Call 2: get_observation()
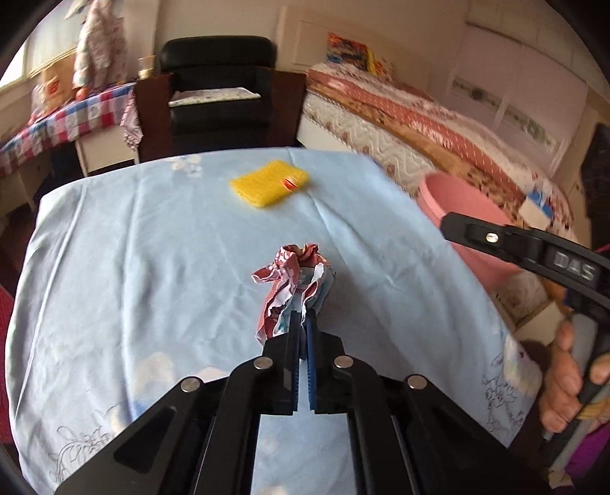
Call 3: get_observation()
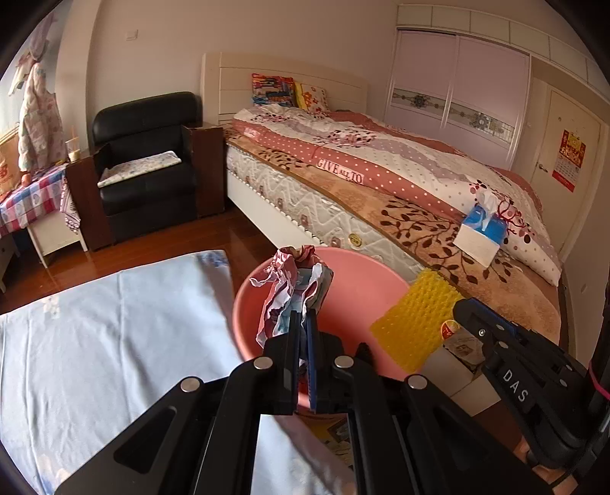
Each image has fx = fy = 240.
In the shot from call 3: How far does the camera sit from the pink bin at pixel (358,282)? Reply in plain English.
Around 35.3 centimetres.
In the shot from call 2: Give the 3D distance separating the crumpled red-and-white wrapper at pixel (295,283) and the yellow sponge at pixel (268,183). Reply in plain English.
Around 15.1 centimetres.
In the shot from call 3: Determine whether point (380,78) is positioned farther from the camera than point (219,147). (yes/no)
yes
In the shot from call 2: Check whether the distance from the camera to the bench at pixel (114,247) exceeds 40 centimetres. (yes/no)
no
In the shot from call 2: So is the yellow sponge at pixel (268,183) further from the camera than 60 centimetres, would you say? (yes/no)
no
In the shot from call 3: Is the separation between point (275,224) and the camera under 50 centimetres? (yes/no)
no
